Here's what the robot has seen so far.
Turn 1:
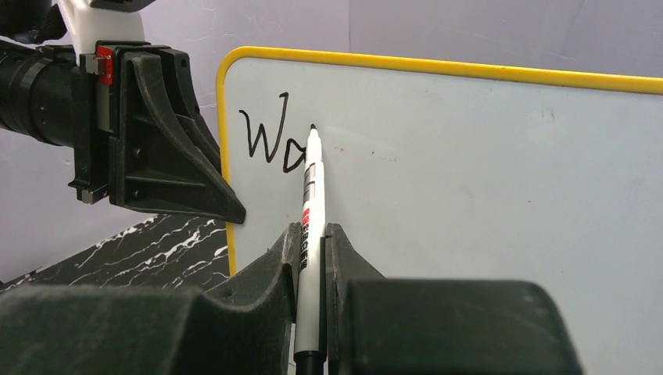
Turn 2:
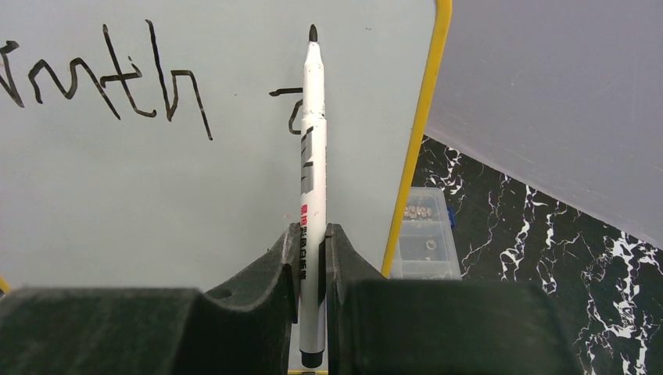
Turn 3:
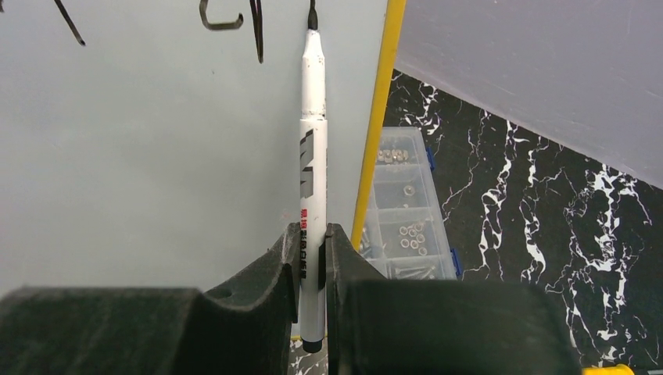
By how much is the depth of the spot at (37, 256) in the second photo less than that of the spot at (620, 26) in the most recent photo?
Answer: 115 millimeters
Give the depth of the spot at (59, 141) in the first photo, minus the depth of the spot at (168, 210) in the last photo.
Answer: 42 millimeters
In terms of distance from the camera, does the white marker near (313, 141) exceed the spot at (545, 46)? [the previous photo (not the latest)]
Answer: No
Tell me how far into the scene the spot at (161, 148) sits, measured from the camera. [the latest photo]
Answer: 142 millimeters
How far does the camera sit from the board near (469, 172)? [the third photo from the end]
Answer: 179 millimeters
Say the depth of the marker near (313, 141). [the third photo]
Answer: 125 millimeters
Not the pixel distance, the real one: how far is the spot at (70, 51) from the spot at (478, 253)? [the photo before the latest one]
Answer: 446 millimeters
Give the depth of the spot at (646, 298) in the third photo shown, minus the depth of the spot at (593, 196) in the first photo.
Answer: 213 millimeters
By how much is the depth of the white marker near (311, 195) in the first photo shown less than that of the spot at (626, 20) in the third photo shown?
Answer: 182 millimeters
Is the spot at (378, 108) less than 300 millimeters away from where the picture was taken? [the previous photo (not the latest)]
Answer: Yes
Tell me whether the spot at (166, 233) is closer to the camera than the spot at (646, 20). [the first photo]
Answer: No
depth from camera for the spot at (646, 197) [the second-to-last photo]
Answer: 433 millimeters
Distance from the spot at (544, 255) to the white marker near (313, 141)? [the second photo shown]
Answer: 436 millimeters
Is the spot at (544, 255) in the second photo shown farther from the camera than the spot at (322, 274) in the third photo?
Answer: Yes
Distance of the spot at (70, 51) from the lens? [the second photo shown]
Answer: 143 millimeters
